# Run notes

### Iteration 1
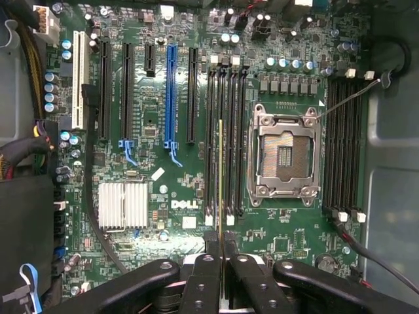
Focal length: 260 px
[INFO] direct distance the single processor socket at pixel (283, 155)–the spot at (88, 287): 23.2cm.
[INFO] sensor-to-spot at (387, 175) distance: 24.8cm.
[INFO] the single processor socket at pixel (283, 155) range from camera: 26.1cm.
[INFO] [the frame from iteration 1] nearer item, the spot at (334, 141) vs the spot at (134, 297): The spot at (134, 297).

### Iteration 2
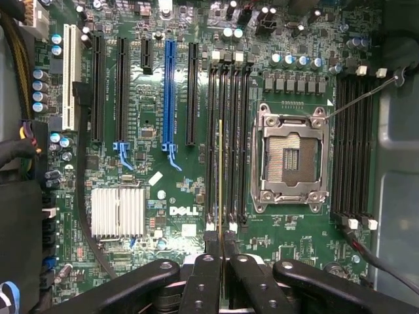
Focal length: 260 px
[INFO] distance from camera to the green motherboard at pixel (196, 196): 23.9cm.
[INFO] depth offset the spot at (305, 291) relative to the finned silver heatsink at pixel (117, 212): -13.0cm.
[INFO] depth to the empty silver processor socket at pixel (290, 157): 24.5cm.
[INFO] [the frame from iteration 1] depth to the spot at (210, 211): 25.3cm.

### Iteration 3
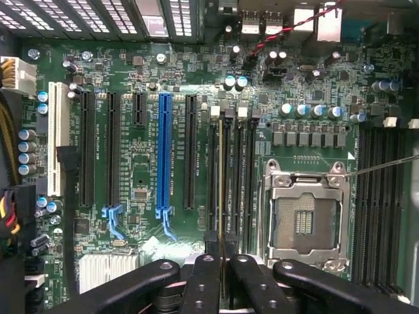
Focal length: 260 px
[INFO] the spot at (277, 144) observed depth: 20.8cm.
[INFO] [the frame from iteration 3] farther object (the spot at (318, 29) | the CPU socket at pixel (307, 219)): The CPU socket at pixel (307, 219).

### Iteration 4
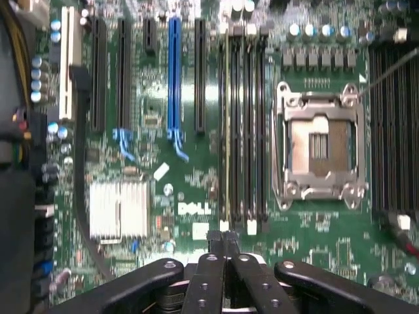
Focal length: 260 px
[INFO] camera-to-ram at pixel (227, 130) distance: 20.6cm.

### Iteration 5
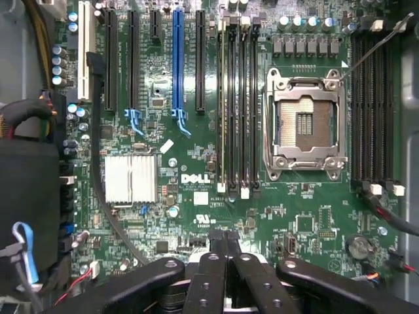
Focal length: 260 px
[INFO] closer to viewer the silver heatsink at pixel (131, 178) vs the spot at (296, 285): The spot at (296, 285).
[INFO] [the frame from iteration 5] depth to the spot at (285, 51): 23.3cm.
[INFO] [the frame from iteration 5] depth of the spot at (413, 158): 22.6cm.
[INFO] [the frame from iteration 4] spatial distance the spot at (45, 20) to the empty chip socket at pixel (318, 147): 24.2cm.
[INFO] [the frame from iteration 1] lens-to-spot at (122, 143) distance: 23.2cm.
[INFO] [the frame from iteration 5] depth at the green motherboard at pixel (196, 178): 23.8cm.
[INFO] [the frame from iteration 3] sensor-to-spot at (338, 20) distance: 18.1cm.
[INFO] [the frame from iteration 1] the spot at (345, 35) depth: 26.7cm.
